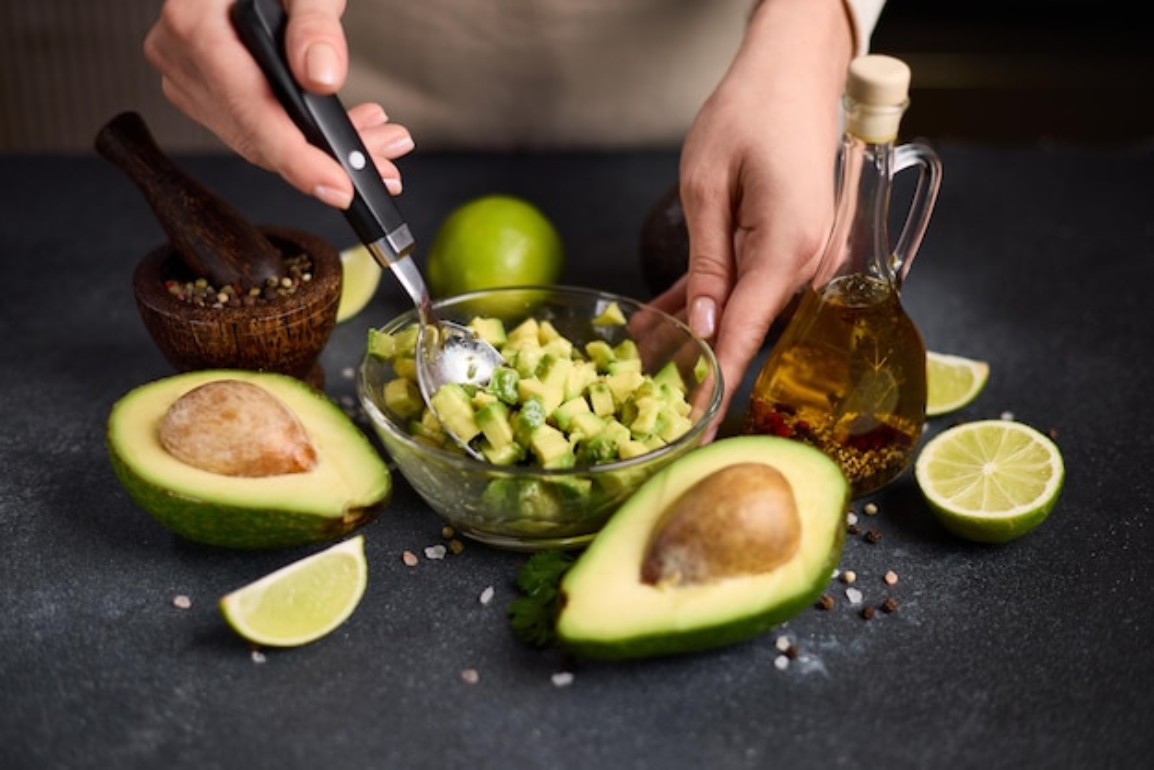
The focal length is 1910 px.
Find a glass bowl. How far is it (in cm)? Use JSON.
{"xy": [526, 485], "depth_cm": 70.3}
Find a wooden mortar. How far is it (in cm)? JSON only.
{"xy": [244, 325], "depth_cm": 76.8}
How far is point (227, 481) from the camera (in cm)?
70.5
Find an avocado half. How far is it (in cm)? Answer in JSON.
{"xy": [716, 603], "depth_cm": 66.6}
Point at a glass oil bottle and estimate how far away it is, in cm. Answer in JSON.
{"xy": [859, 303], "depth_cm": 74.8}
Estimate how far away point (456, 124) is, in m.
1.05
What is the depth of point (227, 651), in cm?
69.2
